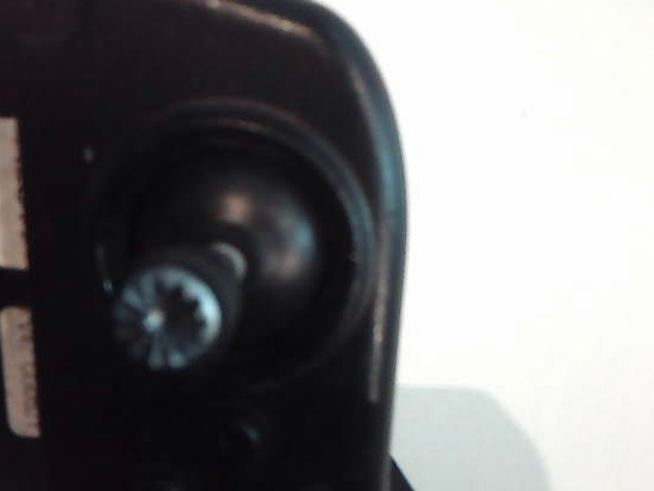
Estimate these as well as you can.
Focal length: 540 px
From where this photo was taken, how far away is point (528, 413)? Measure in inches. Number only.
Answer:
4.2
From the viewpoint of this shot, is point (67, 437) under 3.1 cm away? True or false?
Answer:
False.
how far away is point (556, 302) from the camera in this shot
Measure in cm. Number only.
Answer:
9.8
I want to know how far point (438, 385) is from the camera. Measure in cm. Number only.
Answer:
10.6
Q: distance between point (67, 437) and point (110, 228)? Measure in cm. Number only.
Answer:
2.8
